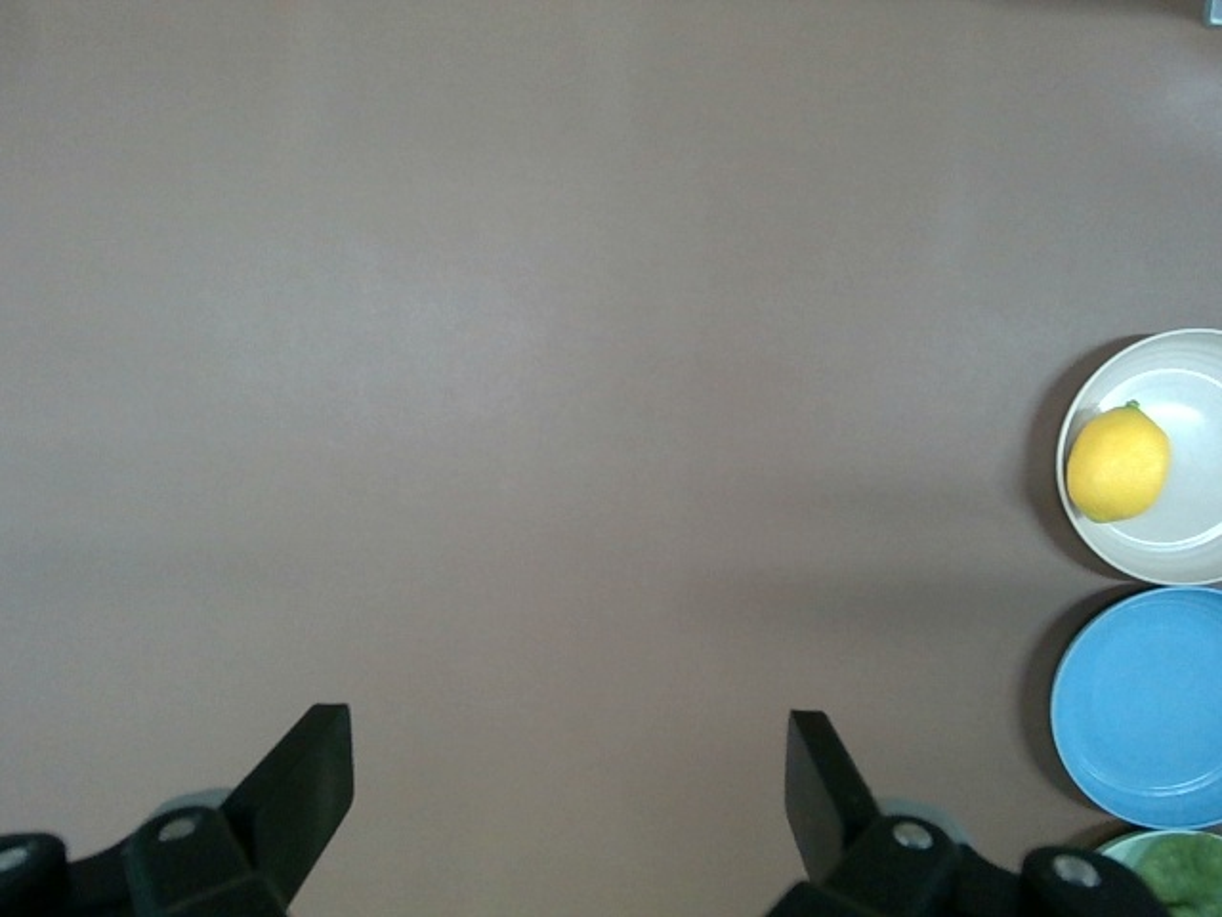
check: width of the lemon at pixel (1117, 467) < 20 cm? True or false? -> True.
How far is the lemon at pixel (1117, 467) from where the picture was taken? -> 53.3 cm.
